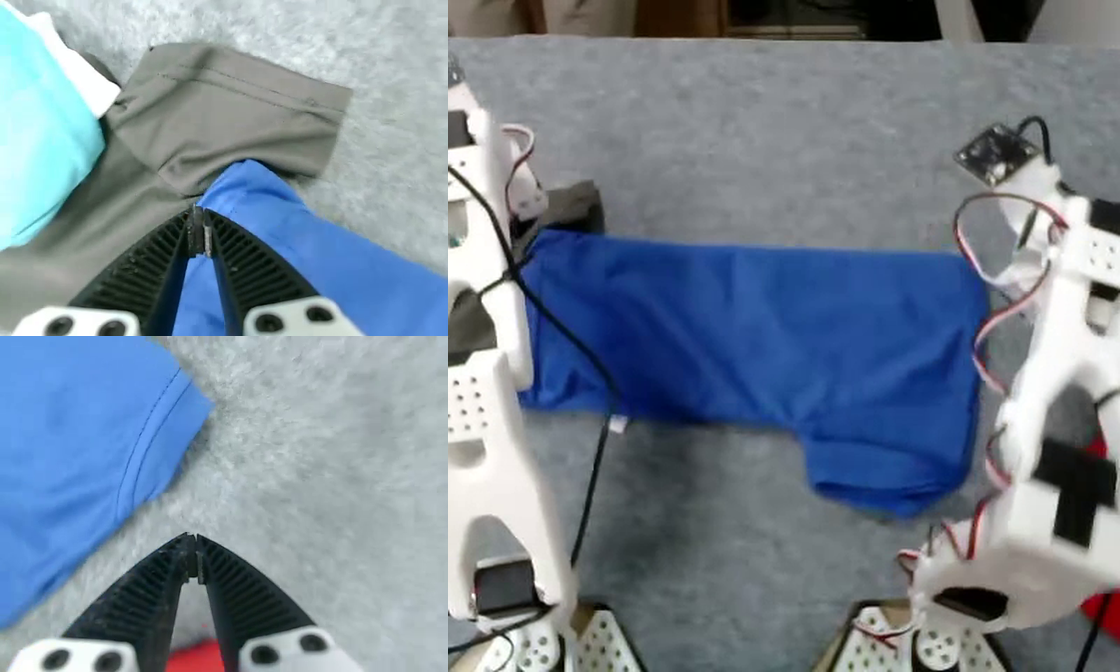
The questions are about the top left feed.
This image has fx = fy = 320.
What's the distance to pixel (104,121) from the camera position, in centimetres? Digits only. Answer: 15.4
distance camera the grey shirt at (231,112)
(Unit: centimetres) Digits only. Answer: 15.5
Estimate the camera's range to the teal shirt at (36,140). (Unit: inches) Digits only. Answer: 5.2
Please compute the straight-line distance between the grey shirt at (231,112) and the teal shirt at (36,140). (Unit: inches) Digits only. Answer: 3.4
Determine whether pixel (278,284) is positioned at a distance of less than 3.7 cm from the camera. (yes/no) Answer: No
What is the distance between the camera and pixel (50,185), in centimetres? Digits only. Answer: 14.0
